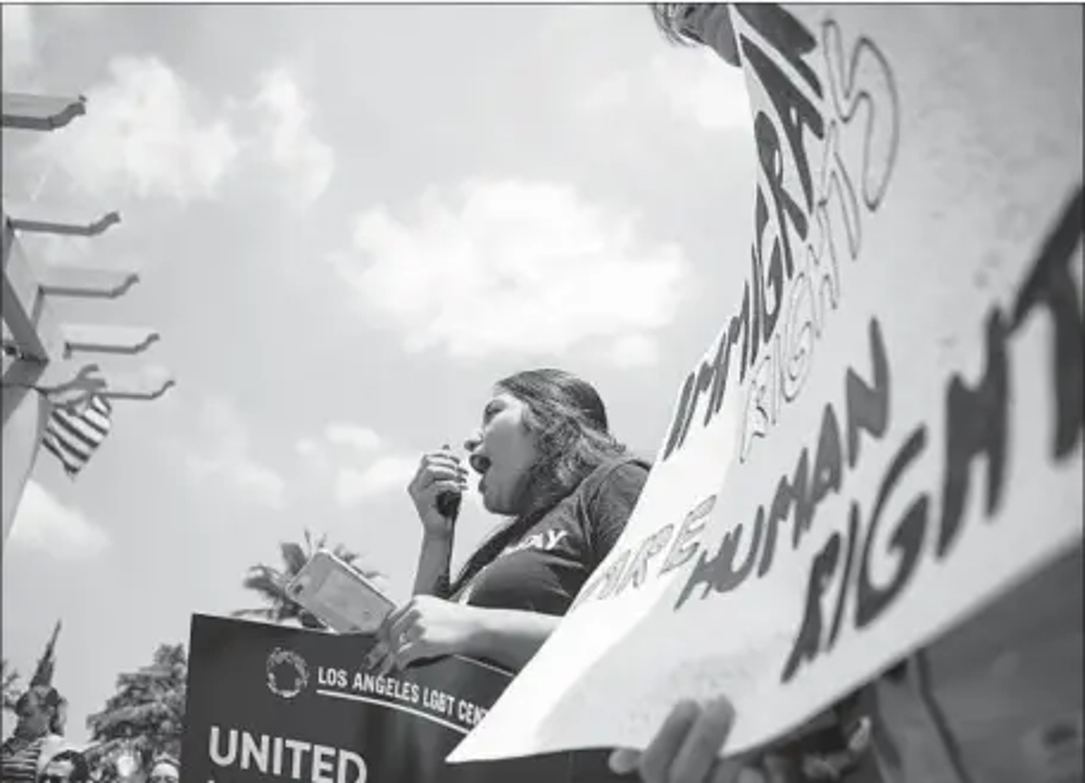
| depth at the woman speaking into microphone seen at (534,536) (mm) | 2625 |
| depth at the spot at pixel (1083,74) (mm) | 1444 |
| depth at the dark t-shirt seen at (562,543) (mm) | 2591 |
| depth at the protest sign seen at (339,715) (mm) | 2622 |
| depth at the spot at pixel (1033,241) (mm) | 1438 |
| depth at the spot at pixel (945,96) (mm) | 1522 |
